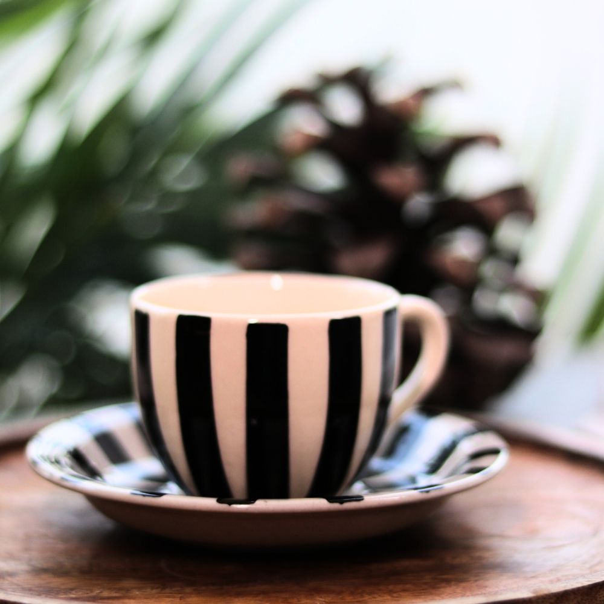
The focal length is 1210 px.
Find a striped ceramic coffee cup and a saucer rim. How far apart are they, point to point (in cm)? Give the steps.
Striped ceramic coffee cup: pixel (273, 379), depth ≈ 34.9 cm
Saucer rim: pixel (261, 507), depth ≈ 32.4 cm
Difference across the image ≈ 3.3 cm
Depth difference = 34.9 - 32.4 = 2.5 cm
Straight-line distance = √(difference across the image² + depth difference²) = √(3.3² + 2.5²) = 4.1 cm
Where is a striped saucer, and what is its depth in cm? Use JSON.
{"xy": [287, 522], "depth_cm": 32.8}
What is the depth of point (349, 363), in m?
0.357
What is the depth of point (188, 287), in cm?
41.2
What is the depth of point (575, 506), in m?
0.388
